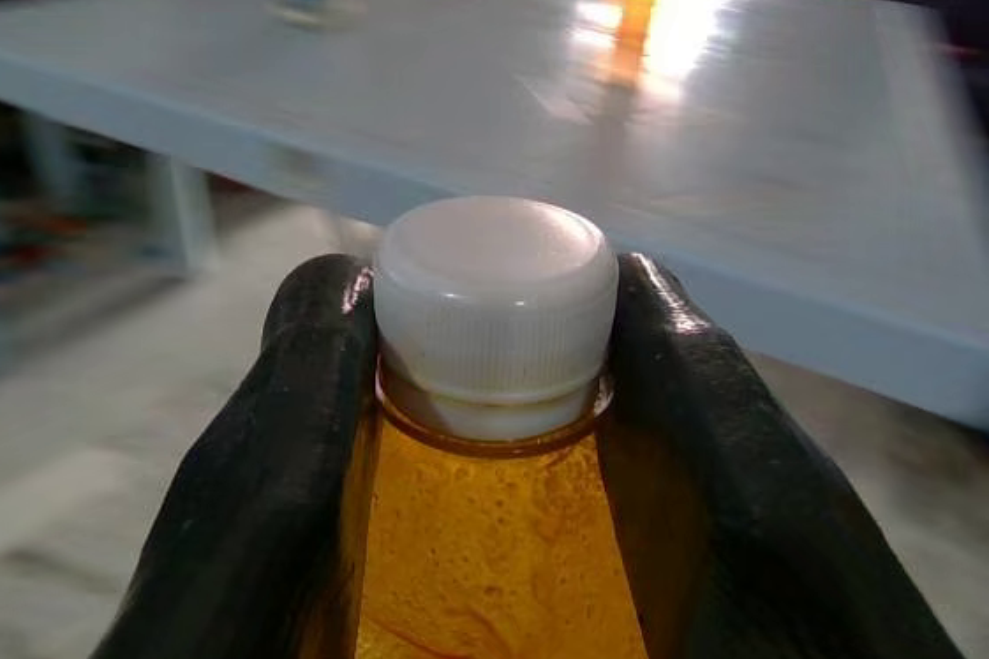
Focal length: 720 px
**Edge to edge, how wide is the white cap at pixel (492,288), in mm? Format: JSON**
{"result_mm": 26}

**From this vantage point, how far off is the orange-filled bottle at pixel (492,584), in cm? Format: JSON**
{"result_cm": 9.0}

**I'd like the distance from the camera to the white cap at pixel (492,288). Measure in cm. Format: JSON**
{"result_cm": 7.4}

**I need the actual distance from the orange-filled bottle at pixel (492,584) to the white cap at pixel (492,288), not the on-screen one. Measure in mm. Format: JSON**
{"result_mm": 42}

